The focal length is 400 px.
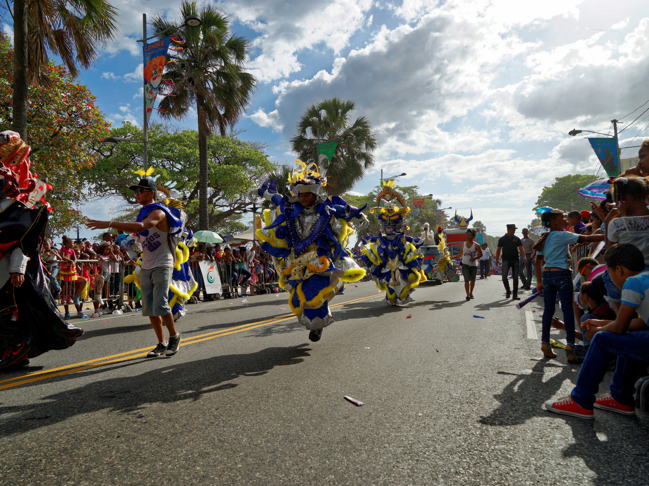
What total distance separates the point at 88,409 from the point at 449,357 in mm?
3580

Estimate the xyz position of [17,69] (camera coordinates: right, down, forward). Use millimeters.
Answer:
(-7302, -4138, 9197)

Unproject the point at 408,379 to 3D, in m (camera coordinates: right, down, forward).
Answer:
(0.78, 1.28, 3.73)

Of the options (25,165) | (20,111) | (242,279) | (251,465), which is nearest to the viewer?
(251,465)

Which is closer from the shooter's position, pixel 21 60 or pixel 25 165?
pixel 25 165

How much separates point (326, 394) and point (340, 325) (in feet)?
12.0

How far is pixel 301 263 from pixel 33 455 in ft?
11.0

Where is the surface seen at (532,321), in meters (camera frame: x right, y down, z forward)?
(3.79, 1.43, 7.37)

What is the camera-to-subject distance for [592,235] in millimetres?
4909

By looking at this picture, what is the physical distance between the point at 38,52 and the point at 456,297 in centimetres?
1327

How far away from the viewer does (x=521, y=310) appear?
890 centimetres

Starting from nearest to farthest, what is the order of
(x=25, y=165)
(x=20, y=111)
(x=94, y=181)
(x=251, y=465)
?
(x=251, y=465)
(x=25, y=165)
(x=20, y=111)
(x=94, y=181)

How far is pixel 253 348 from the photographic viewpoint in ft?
16.8

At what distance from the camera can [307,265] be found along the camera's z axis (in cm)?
508

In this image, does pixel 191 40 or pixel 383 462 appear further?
pixel 191 40

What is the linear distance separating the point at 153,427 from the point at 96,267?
27.1 ft

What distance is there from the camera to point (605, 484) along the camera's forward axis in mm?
1969

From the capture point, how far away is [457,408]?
298 cm

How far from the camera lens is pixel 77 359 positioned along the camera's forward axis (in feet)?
14.9

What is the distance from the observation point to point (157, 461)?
216 cm

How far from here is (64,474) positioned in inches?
79.5

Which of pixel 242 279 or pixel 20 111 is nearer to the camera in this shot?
pixel 20 111

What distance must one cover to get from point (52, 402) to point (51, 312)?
1.47m
